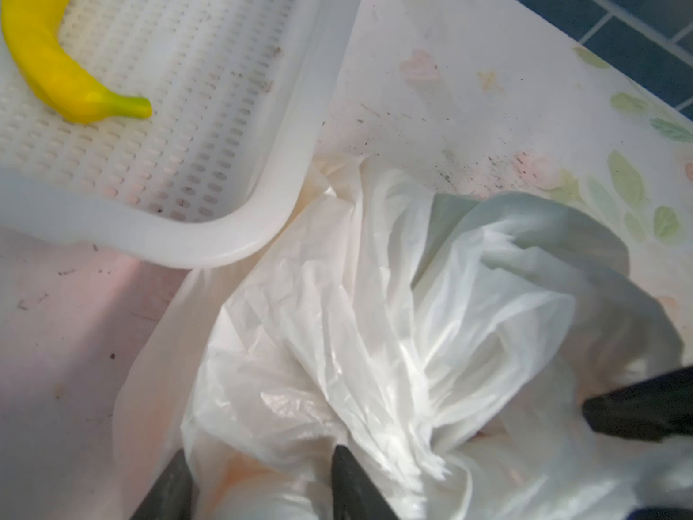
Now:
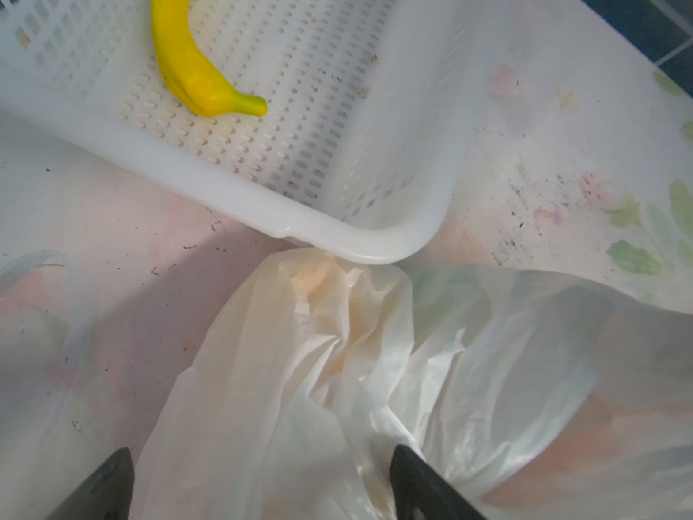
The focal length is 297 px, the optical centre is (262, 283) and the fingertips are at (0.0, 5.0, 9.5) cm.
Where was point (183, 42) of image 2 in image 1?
[38, 41]
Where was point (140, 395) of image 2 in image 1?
out of view
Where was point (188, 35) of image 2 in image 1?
[50, 35]
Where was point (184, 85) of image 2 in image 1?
[44, 88]
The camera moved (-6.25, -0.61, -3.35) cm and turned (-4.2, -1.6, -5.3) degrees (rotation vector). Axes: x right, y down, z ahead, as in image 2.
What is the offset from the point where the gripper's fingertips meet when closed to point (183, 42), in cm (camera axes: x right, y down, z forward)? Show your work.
In image 1: (38, 41)
Lens distortion: small
Corrected for the turn = (38, 41) rotated by (4.2, 1.6, 5.3) degrees = (61, -13)
Shift in x = 61 - 183 = -122 px
Pixels from centre = 61 - 262 = -201 px
Depth = (focal length * move right - pixels from centre * move ahead) / shift = (297 * (-6.25) - (-201) * (-3.35)) / (-122) = (-1856.25 - 673.35) / (-122) = -2529.6 / (-122) = 20.7 cm
Right of the camera ≈ -5.5 cm
Down from the camera ≈ -15.8 cm
Offset = (right, down, depth) - fingertips = (-5.5, -15.8, 20.7) - (0.0, 5.0, 9.5) = (-5.5, -20.8, 11.2) cm
Between the fingers? no
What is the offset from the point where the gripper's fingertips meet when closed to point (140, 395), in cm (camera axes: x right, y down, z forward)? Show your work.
In image 1: out of view, so can't triangulate
Depth by eye ≈ 20.2 cm
Right of the camera ≈ -8.3 cm
Down from the camera ≈ 7.1 cm
Offset = (right, down, depth) - fingertips = (-8.3, 7.1, 20.2) - (0.0, 5.0, 9.5) = (-8.3, 2.1, 10.7) cm
Between the fingers? no
